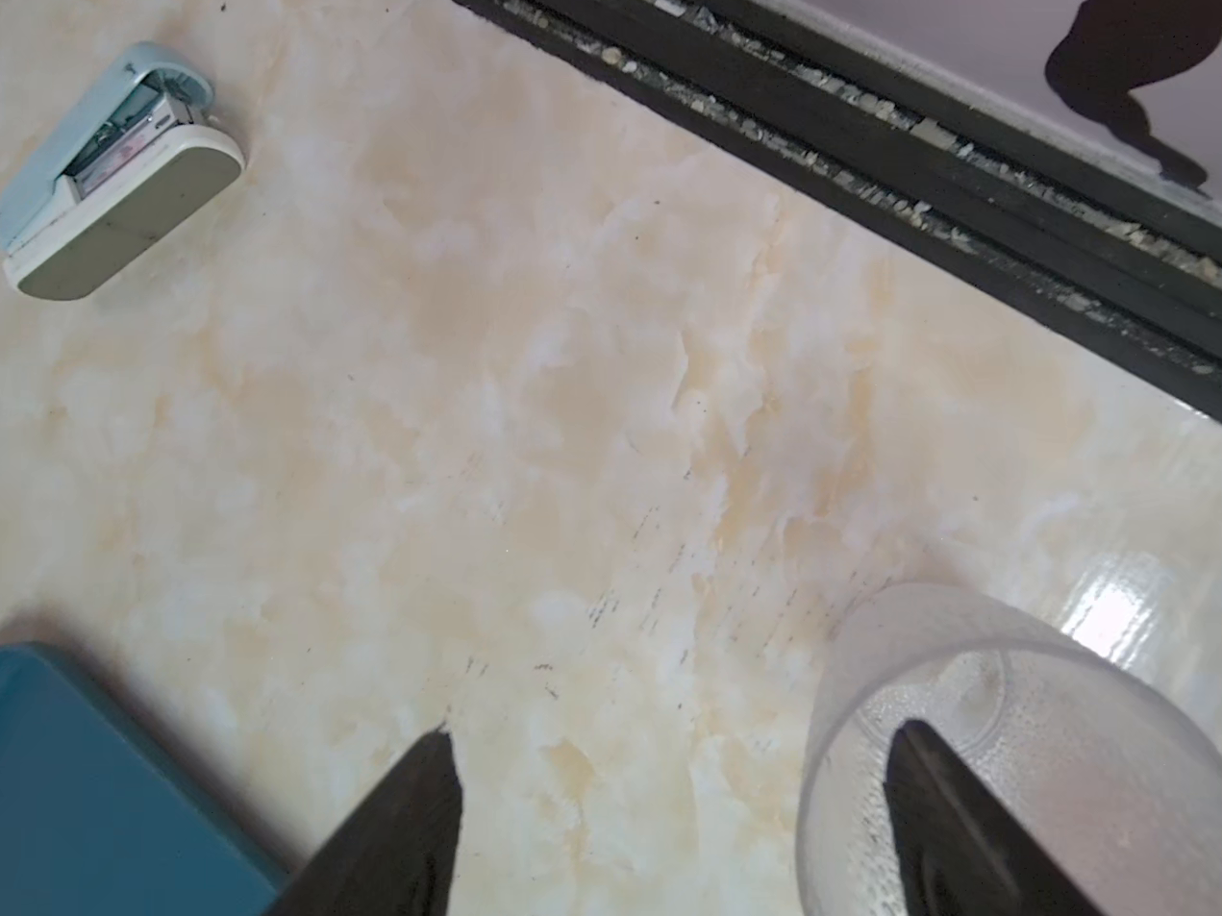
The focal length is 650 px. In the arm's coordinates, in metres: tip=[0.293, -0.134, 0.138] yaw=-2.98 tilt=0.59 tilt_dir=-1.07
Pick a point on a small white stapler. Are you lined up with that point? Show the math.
Small white stapler: pixel (131, 165)
Going straight down, the gripper lands at: (763, 594)
Gap right in the picture ~ -0.239 m
Gap up in the picture ~ 0.148 m
Picture right, in the arm's axes = (cos(yaw), sin(yaw)) = (cos(-2.98), sin(-2.98)) = (-0.987, -0.161)
Picture up, in the arm's axes = (-sin(yaw), cos(yaw)) = (0.161, -0.987)
Move = gap right * picture right + gap up * picture up = -0.239 * (-0.987, -0.161) + 0.148 * (0.161, -0.987) = (0.260, -0.108) m
Target = tip + move = (0.293, -0.134) + (0.260, -0.108) = (0.553, -0.242) m
Distance to move = sqrt(0.260**2 + (-0.108)**2) = 0.282 m
Lined up (within 0.02 m)? 0.282 >= 0.02, so no
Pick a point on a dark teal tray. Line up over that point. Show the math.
Dark teal tray: pixel (60, 874)
Going straight down, the gripper lands at: (763, 594)
Gap right in the picture ~ -0.293 m
Gap up in the picture ~ -0.119 m
Picture right, in the arm's axes = (cos(yaw), sin(yaw)) = (cos(-2.98), sin(-2.98)) = (-0.987, -0.161)
Picture up, in the arm's axes = (-sin(yaw), cos(yaw)) = (0.161, -0.987)
Move = gap right * picture right + gap up * picture up = -0.293 * (-0.987, -0.161) + (-0.119) * (0.161, -0.987) = (0.270, 0.165) m
Target = tip + move = (0.293, -0.134) + (0.270, 0.165) = (0.563, 0.031) m
Distance to move = sqrt(0.270**2 + 0.165**2) = 0.316 m
Lined up already (within 0.02 m)? 0.316 >= 0.02, so no
